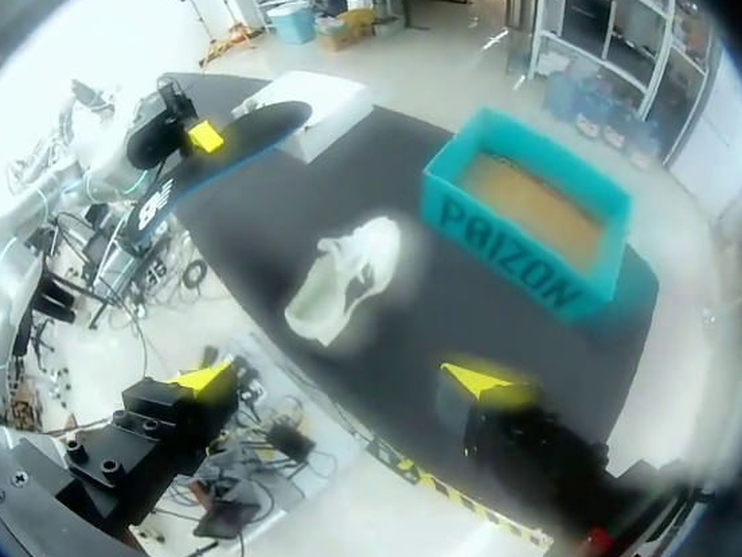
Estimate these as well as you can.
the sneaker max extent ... 27.0 cm
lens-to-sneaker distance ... 47.7 cm
